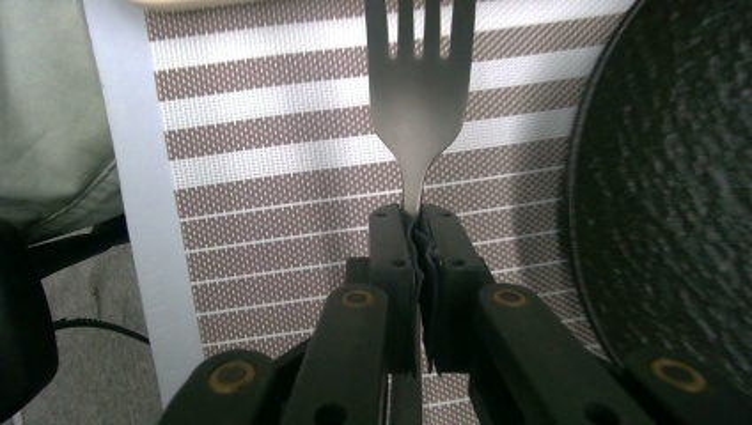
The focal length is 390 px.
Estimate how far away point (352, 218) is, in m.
0.153
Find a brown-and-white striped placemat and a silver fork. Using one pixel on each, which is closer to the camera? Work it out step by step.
Brown-and-white striped placemat: at (282, 165), depth: about 15.0 cm
Silver fork: at (419, 85), depth: about 9.4 cm
Depths: 9.4 < 15.0
Answer: silver fork
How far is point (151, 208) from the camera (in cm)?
14.9
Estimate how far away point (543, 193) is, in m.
0.156
